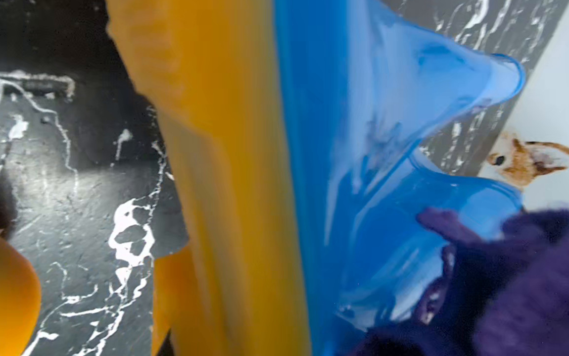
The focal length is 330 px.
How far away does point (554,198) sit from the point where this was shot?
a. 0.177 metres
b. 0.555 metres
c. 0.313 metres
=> b. 0.555 metres
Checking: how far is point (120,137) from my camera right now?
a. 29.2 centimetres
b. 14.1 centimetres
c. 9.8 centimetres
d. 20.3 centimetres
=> b. 14.1 centimetres
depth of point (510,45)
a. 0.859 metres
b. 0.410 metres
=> b. 0.410 metres
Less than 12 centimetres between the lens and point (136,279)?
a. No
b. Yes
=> a. No
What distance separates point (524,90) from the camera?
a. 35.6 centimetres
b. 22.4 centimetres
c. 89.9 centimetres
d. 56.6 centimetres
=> d. 56.6 centimetres
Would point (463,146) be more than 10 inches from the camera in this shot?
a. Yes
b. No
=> a. Yes
